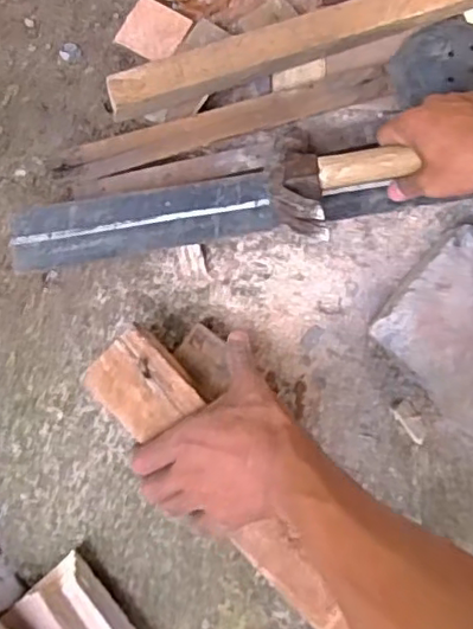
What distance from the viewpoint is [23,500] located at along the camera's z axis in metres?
0.657

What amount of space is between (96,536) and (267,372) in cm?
19.7

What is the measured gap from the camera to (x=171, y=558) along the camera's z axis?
0.651 m

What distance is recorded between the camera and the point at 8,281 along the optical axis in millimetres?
649

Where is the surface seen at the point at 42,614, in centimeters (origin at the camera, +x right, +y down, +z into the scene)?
(-15.2, 22.4, 61.7)

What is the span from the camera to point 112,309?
0.648 m

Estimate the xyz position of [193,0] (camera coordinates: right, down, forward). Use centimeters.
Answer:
(-4.5, -32.7, 66.0)

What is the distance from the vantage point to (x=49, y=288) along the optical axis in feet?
2.138

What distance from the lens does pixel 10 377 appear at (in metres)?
0.647

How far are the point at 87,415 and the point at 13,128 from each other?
27.7cm

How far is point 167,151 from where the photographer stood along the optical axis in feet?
2.030

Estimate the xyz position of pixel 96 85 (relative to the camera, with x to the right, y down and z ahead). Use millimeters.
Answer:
(-141, -229, 653)

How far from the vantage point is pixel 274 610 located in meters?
0.649

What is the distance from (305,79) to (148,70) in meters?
0.169

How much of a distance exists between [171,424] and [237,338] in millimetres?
91

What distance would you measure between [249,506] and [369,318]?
213 mm

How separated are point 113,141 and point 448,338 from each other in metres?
0.339

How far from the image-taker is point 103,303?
649 mm
